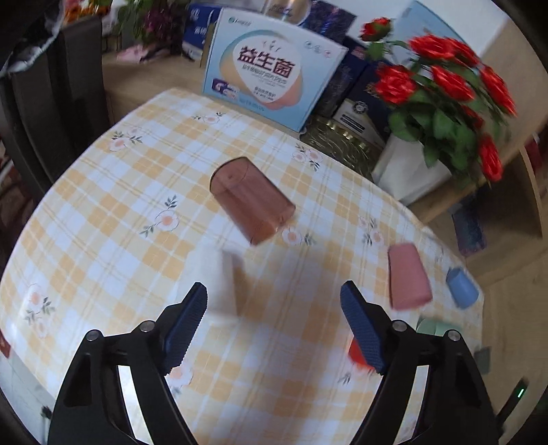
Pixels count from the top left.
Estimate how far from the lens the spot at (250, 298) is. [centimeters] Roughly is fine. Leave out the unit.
23
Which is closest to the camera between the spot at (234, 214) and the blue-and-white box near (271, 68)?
spot at (234, 214)
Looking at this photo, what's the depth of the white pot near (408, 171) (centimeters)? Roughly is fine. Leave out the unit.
36
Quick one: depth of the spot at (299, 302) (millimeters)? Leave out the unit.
251
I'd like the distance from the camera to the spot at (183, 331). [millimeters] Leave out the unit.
76
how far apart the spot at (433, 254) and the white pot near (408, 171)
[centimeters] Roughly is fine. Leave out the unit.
23
